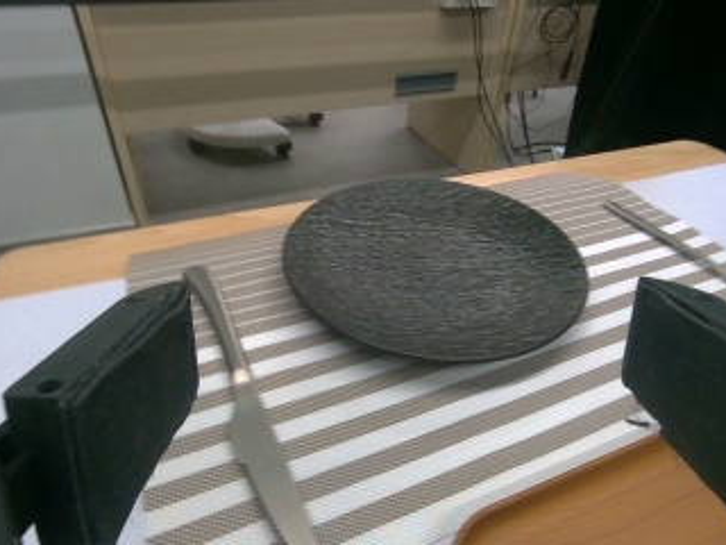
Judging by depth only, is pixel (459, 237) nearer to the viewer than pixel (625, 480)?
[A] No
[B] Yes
[A]
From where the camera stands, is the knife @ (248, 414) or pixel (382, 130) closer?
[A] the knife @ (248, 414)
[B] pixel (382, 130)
[A]
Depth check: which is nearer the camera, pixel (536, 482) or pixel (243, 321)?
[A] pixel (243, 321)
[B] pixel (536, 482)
[B]
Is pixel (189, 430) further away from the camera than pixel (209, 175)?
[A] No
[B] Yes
[A]
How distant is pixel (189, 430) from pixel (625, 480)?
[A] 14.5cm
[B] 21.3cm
[B]
